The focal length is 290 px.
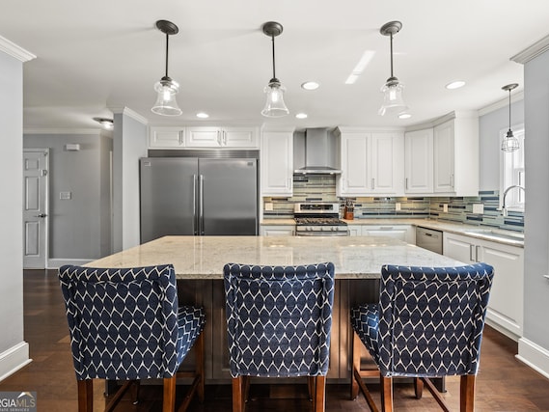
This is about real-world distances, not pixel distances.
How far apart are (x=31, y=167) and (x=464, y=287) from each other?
5927 millimetres

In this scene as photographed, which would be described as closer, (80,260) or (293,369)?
(293,369)

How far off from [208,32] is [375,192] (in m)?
3.17

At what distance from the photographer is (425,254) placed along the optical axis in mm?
1735

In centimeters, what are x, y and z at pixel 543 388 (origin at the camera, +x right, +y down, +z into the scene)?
(171, 116, 176)

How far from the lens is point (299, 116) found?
3.67 m

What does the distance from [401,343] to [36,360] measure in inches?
101

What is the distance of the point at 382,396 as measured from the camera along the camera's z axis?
125 cm

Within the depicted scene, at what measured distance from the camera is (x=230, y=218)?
371cm

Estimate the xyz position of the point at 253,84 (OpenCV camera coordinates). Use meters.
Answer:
(-0.19, -1.14, 2.69)

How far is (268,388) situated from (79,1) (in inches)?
97.4

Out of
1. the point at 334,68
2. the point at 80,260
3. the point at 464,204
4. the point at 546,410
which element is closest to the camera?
the point at 546,410

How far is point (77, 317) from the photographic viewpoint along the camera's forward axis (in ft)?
3.96

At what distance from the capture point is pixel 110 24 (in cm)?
180

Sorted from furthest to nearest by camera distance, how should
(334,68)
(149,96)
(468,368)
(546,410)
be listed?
1. (149,96)
2. (334,68)
3. (546,410)
4. (468,368)

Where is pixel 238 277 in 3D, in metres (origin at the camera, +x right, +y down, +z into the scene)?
(-0.14, 0.29, 1.16)

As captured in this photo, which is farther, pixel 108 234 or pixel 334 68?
pixel 108 234

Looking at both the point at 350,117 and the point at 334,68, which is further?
the point at 350,117

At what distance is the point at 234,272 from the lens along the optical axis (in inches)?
45.1

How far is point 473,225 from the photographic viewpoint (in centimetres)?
350

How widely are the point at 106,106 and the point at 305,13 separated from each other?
2.77 m

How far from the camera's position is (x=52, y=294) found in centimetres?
357

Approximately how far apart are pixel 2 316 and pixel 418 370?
2.58 m
